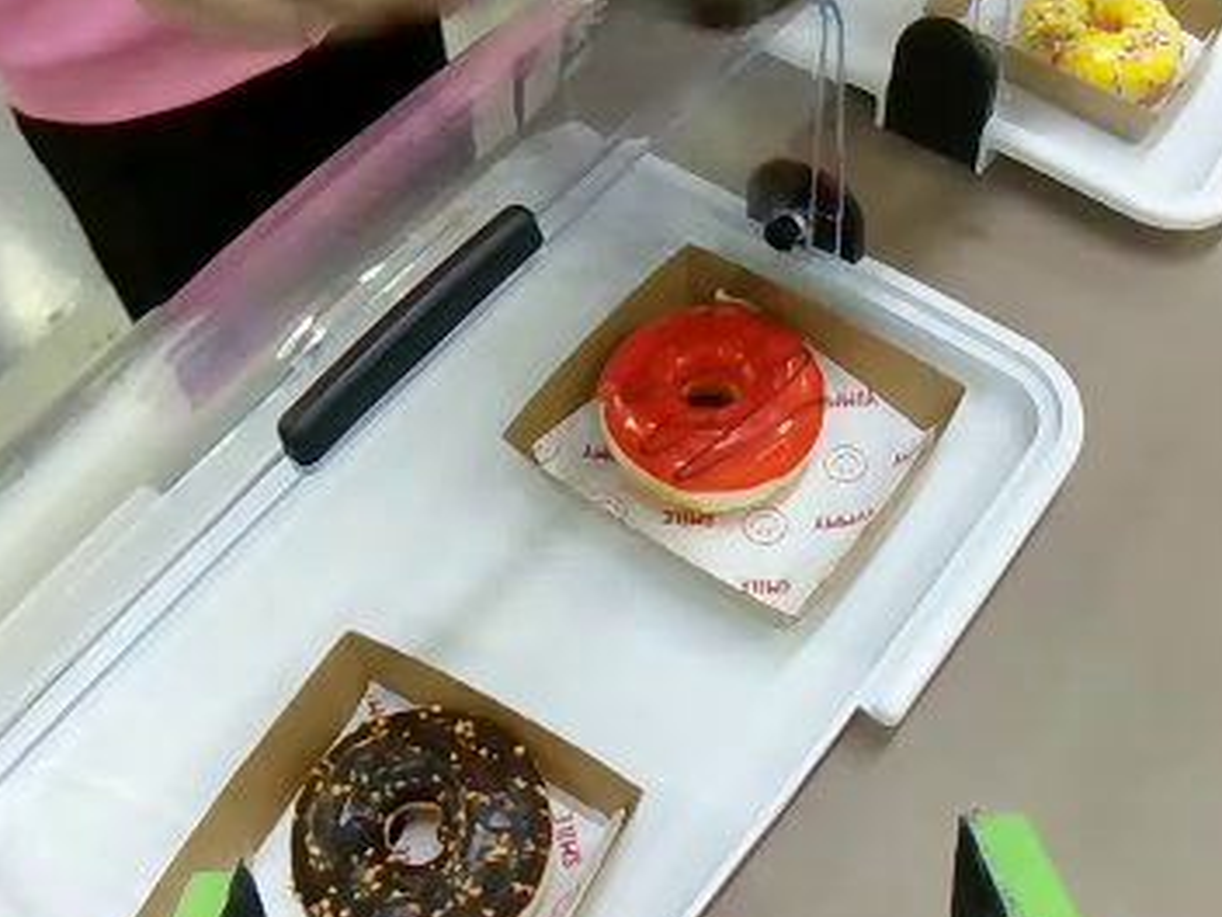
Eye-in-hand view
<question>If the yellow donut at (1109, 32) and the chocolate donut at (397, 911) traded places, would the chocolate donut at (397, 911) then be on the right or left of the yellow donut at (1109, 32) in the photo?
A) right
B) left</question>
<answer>A) right</answer>
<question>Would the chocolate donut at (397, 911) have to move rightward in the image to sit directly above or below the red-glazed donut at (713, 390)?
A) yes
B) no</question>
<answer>A) yes</answer>
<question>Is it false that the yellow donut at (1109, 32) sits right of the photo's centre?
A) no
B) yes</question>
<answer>A) no</answer>
